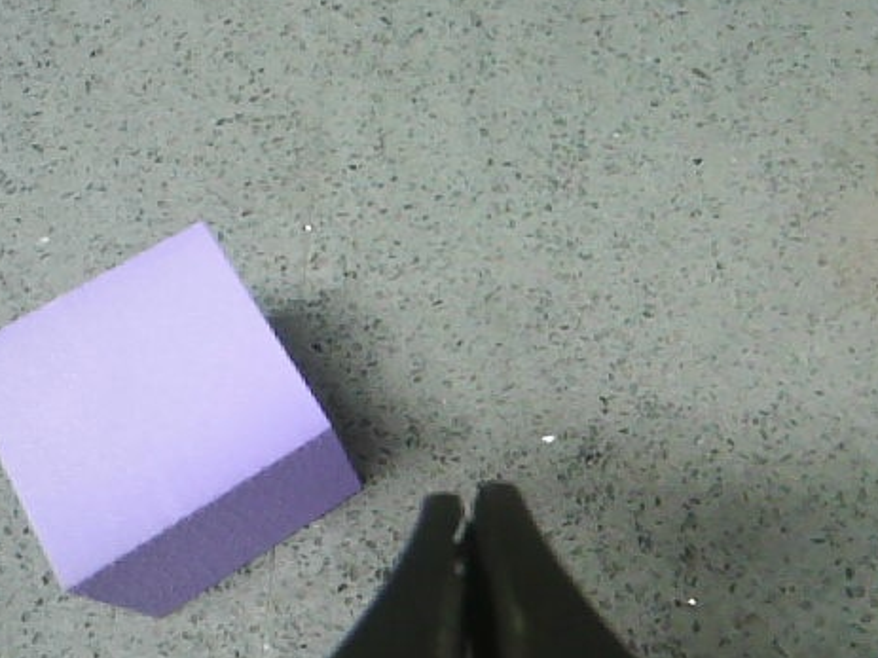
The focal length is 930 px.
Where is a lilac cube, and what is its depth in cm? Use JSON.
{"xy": [146, 414], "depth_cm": 19.8}
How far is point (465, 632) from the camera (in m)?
0.095
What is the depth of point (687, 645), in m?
0.236
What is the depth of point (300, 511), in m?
0.232
